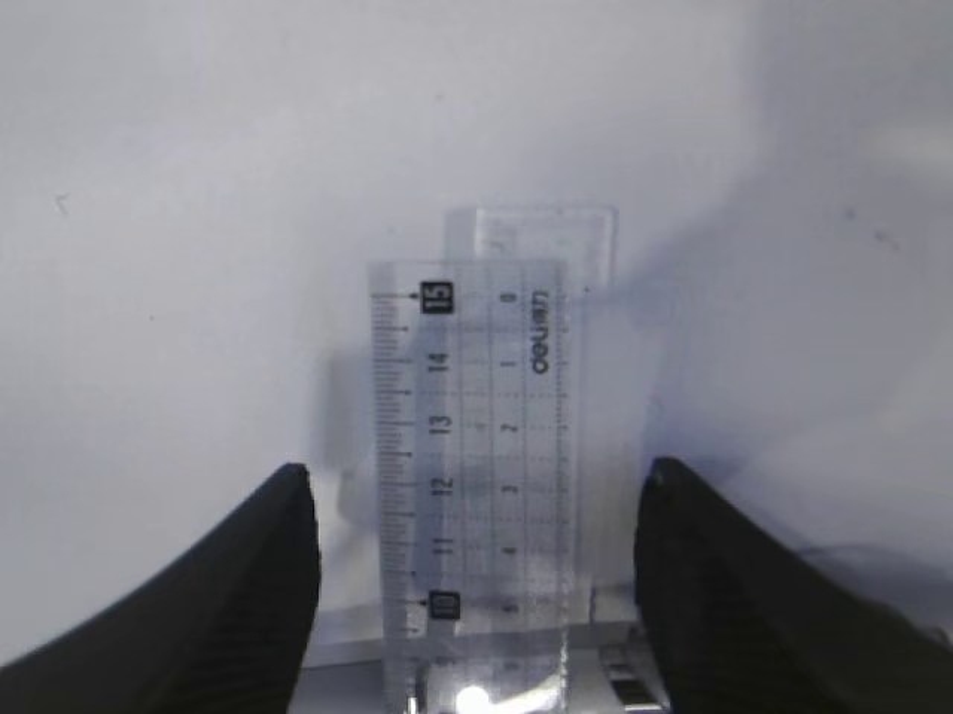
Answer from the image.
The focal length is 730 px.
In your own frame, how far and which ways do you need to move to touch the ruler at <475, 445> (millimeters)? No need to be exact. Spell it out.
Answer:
Right zero millimetres, up nine millimetres, back two millimetres
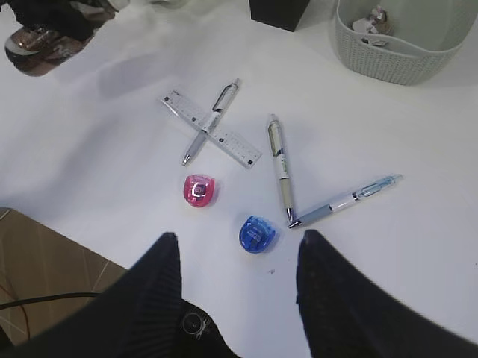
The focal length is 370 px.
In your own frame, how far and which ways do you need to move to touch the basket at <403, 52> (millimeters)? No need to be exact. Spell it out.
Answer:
Right one hundred ninety-seven millimetres, up fifteen millimetres, forward three hundred thirty-two millimetres
